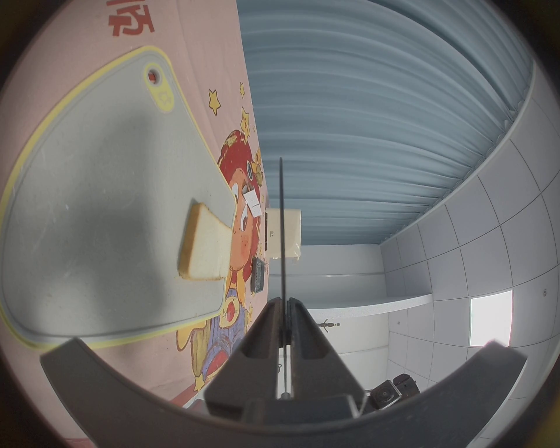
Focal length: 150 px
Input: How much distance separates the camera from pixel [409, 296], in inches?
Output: I'd say 65.8 inches.
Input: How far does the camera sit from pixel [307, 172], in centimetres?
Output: Estimated at 127.2 centimetres.
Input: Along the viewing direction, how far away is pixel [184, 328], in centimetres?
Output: The camera is 12.0 centimetres from pixel [184, 328].
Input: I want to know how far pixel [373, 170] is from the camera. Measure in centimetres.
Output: 117.6 centimetres.
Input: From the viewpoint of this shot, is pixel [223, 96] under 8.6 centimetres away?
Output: nope
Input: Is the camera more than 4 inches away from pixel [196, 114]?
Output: yep
